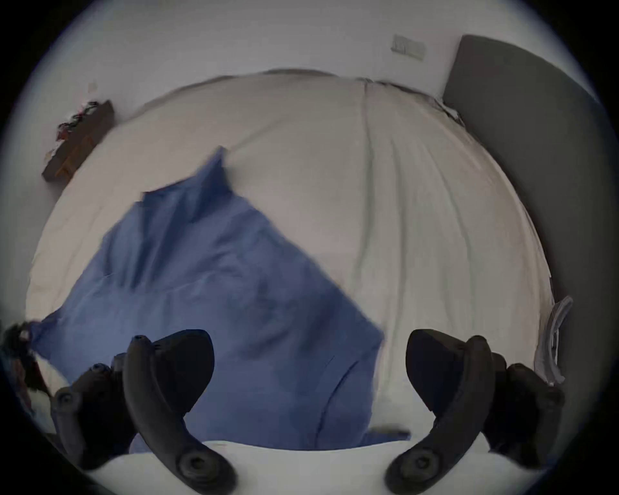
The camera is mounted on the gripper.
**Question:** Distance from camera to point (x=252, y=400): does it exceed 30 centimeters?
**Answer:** Nope.

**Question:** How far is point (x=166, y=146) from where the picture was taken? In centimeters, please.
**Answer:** Close to 30.5 centimeters.

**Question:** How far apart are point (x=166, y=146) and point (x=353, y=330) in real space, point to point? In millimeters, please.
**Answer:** That's roughly 520 millimeters.

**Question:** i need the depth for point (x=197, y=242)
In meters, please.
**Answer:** Close to 0.192 meters.

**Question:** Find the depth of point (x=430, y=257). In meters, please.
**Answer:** Its depth is about 0.193 meters.

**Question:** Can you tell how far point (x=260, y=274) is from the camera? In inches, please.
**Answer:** It's 7.0 inches away.

